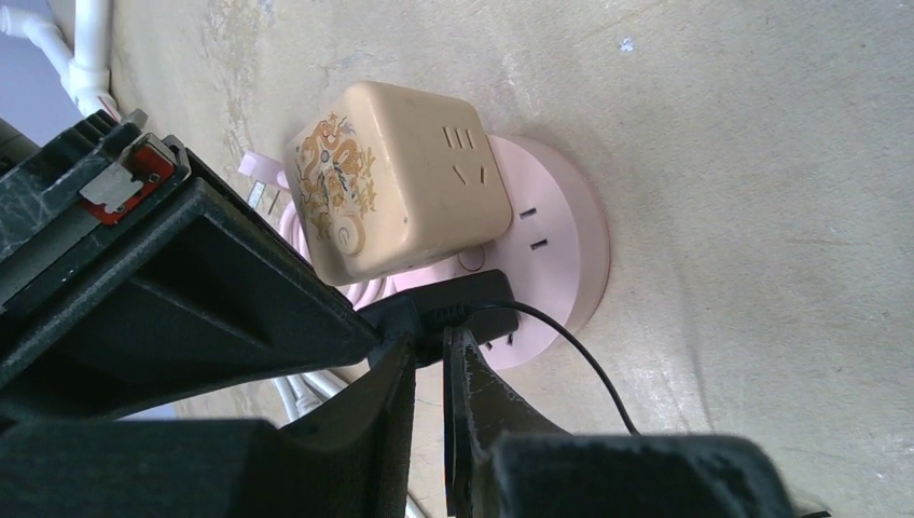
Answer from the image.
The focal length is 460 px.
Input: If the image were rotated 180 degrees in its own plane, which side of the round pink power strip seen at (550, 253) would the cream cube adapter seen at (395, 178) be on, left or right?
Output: Right
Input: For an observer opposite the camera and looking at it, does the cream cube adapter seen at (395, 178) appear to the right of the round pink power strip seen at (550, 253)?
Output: Yes
